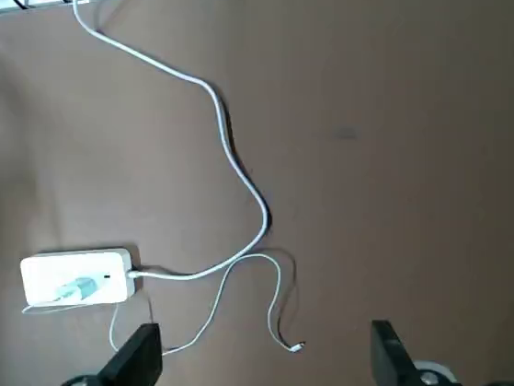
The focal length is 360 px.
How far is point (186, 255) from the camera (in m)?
0.612
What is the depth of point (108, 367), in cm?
10.9
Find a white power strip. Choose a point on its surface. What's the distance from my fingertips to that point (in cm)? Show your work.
Where the fingertips would meet: at (269, 324), depth ≈ 15.6 cm
White power strip: at (82, 276), depth ≈ 59.8 cm
Ahead = object depth - fingertip depth = 59.8 - 15.6 = 44.2 cm
Right of the fingertips ≈ -34.1 cm
Down from the fingertips ≈ 7.6 cm
Distance = √(ahead² + right² + down²) = √(44.2² + (-34.1)² + 7.6²) = 56.3 cm
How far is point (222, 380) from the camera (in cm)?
63.7
